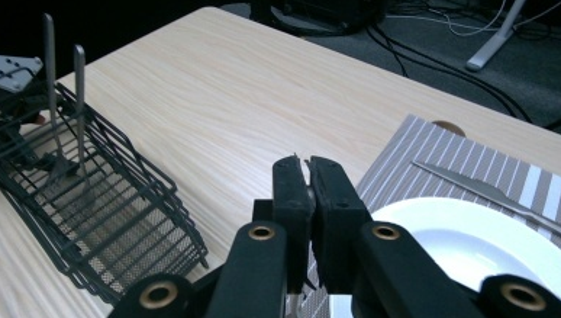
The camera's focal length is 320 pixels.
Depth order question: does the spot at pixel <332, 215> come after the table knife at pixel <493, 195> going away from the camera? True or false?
false
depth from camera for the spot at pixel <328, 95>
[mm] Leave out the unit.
469
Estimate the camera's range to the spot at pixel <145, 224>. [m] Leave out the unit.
0.333
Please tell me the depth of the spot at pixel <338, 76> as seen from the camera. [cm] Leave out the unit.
49.9
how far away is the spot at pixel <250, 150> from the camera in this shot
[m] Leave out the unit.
0.402
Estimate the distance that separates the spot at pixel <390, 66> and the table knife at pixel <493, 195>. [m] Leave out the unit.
1.360
